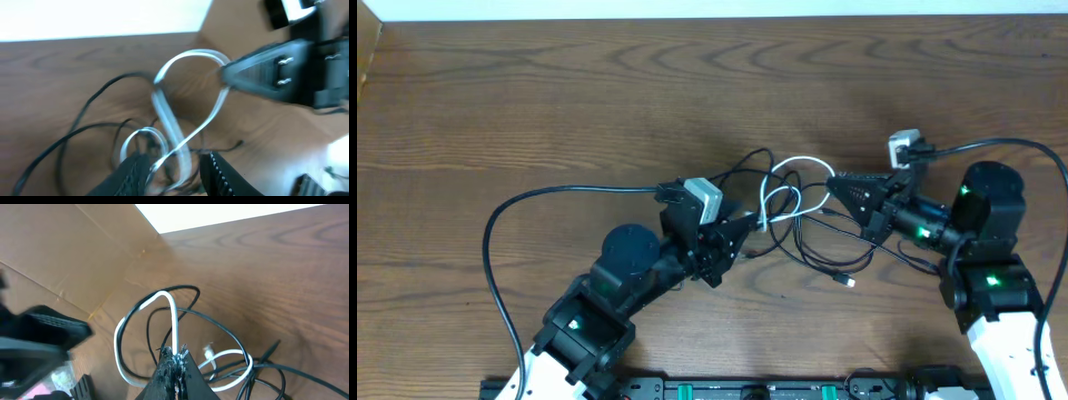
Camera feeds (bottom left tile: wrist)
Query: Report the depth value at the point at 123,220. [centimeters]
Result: About 91.8 centimeters.
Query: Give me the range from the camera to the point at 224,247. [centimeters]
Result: About 56.7 centimeters.
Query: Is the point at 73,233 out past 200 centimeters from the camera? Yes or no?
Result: No.
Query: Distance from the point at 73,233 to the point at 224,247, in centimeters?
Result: About 68.0 centimeters.
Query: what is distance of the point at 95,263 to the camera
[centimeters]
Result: About 88.9 centimeters.
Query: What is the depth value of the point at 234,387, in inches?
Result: About 3.3 inches.
